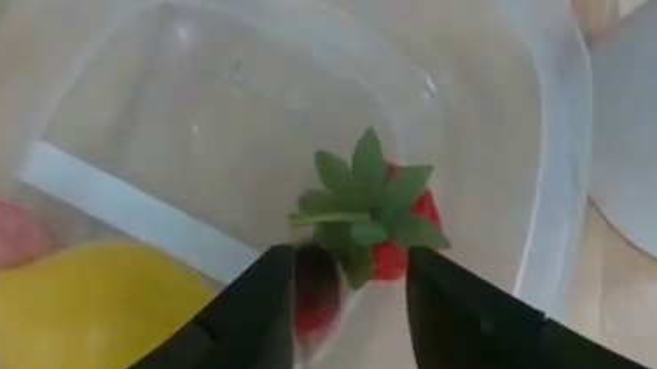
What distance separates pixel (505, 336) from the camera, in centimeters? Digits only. 7.2
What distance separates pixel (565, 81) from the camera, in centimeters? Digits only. 16.0
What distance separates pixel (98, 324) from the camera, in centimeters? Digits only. 10.9
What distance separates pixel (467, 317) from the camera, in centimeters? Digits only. 8.0
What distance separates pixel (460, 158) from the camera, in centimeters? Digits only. 18.6
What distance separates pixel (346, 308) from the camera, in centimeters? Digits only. 16.7
